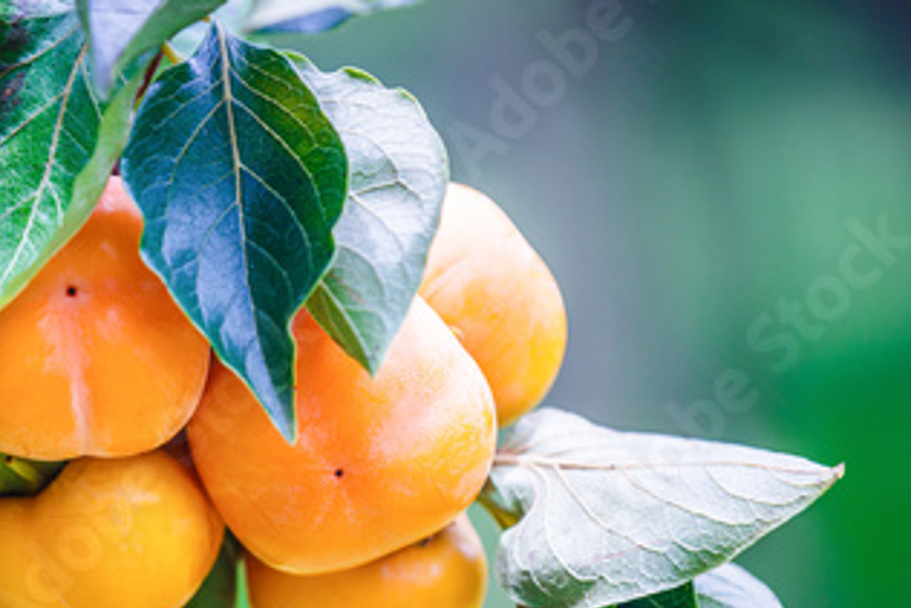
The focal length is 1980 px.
- Guess how far the ripe orange persimmon @ (350,450) is from the lens. Answer in a sentence.
- From the viewpoint of this photo, the ripe orange persimmon @ (350,450) is 48.2 centimeters away.
- gripper aperture needed for the ripe orange persimmon @ (350,450)? Answer in a sentence.
- The true width of the ripe orange persimmon @ (350,450) is 7.2 centimeters.
